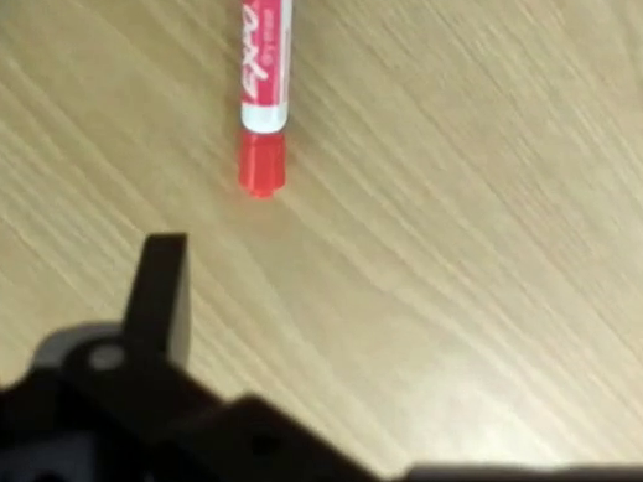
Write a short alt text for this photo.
Red Expo marker near a dark gripper

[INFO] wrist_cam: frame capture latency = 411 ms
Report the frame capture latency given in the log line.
411 ms

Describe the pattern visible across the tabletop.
Diagonal wood grain streaks

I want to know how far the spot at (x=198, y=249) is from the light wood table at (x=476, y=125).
I get 12.0 centimetres.

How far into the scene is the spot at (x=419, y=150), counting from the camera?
35.9 centimetres.

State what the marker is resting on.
The marker is resting on a wooden surface.

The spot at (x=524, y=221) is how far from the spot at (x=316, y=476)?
Estimated: 30.7 centimetres.

